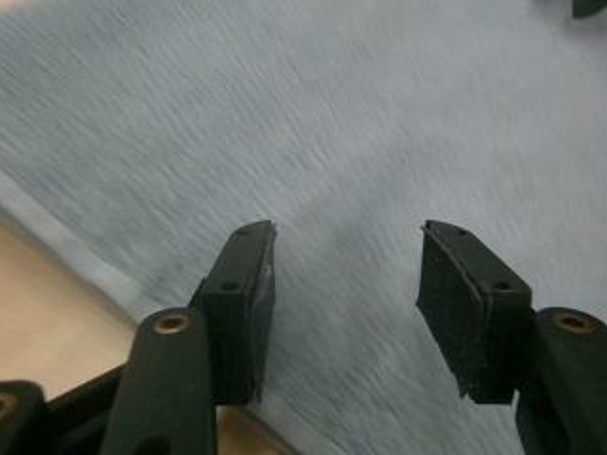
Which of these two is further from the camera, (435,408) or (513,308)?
(435,408)

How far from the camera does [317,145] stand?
6.59 inches

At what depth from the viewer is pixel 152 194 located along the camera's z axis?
14.1cm

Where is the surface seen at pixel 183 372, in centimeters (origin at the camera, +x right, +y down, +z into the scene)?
(-1.6, 2.0, 5.6)

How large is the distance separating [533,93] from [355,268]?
17.4cm

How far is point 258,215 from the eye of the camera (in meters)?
0.141

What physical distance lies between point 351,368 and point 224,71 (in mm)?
128

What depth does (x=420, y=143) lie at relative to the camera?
0.183 metres

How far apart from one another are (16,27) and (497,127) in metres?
0.216

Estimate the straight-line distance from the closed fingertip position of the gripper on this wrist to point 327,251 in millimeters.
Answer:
22

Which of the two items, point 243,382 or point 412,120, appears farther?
point 412,120

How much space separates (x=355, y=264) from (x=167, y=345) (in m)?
0.083

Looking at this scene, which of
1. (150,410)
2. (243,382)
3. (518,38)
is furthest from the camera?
(518,38)

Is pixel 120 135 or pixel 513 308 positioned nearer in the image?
pixel 513 308

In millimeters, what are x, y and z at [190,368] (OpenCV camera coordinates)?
(-16, 20, 57)

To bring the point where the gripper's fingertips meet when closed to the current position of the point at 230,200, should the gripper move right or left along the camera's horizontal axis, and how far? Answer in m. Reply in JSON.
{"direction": "left", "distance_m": 0.037}

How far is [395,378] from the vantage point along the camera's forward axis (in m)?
0.122

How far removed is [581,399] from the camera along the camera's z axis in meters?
0.051

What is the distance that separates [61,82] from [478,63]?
0.683ft

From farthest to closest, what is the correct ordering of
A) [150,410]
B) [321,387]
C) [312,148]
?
1. [312,148]
2. [321,387]
3. [150,410]

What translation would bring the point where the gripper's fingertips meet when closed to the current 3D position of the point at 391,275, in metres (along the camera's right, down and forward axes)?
(0.018, 0.009, 0.024)

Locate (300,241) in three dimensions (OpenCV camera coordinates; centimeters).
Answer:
(-0.1, 0.5, 13.3)

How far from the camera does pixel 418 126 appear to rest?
190 millimetres

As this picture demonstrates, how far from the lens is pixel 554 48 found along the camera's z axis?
0.256m

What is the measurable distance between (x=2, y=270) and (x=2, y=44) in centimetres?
9.0

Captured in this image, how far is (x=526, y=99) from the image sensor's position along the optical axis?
0.226m

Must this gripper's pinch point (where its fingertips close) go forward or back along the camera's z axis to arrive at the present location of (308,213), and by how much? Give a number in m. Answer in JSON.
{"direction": "forward", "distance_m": 0.028}
